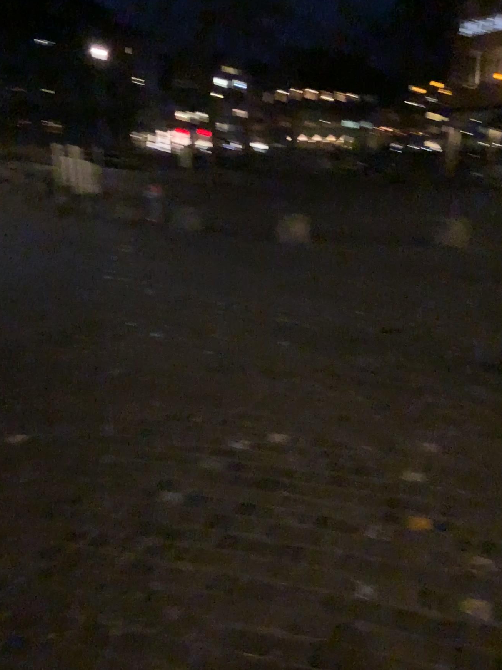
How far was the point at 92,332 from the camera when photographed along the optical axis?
4.56 metres

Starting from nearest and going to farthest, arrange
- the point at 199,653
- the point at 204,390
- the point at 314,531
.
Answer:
the point at 199,653
the point at 314,531
the point at 204,390

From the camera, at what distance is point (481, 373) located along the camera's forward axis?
3540 millimetres

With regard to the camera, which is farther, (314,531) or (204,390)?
(204,390)

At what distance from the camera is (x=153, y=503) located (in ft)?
7.72

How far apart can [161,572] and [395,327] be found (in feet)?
9.90

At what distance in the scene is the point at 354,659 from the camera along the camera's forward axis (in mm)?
1592

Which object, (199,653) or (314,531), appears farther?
(314,531)

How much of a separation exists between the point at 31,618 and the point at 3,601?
0.47 ft

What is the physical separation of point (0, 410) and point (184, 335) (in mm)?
1527

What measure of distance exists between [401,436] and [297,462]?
530 millimetres

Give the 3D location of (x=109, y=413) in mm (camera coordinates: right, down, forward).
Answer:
(-735, 409, 3175)

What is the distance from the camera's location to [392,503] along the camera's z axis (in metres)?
2.29

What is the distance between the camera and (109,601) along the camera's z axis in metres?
1.82

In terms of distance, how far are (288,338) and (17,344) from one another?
6.33ft

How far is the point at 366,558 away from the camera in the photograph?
1987 mm

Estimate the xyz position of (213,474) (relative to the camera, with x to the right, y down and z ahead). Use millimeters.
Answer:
(-156, 582, 2553)

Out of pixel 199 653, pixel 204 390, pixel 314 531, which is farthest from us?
pixel 204 390

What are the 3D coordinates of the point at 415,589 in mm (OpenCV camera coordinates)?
(494, 764, 1841)

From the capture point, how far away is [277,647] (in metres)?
1.64

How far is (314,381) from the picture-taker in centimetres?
351

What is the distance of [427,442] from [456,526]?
622 millimetres
